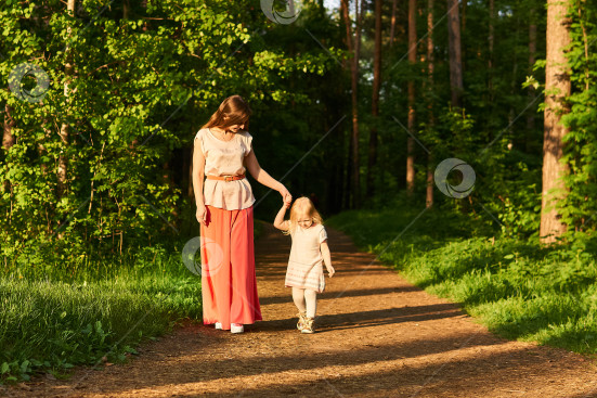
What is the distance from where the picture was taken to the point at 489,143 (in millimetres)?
17641

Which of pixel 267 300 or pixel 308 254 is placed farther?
pixel 267 300

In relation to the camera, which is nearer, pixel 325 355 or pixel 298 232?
pixel 325 355

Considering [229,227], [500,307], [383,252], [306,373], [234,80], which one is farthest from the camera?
[383,252]

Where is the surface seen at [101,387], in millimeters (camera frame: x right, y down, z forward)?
(-1344, 1285, 4912)

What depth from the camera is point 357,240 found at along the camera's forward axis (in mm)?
20947

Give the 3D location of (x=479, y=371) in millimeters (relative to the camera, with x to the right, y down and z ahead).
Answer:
(1441, 1374, 5893)

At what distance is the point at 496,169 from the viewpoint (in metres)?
15.8

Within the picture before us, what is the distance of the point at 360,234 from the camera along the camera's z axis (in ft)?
70.9

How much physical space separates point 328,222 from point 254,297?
87.0ft

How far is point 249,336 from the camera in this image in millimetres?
6948

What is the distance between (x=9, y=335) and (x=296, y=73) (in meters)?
32.5

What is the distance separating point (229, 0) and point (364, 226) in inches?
522

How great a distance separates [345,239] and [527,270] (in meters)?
12.4

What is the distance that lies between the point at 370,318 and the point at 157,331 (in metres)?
2.62

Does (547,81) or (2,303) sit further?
(547,81)

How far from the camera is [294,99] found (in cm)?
1325

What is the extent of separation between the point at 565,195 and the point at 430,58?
1943 cm

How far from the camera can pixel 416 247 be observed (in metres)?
14.5

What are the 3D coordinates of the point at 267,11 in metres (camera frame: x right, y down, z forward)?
(-0.59, -3.49, 13.48)

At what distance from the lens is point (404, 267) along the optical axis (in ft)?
42.8

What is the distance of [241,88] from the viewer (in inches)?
482

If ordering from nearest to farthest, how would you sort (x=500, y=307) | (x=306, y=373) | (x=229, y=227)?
(x=306, y=373), (x=229, y=227), (x=500, y=307)
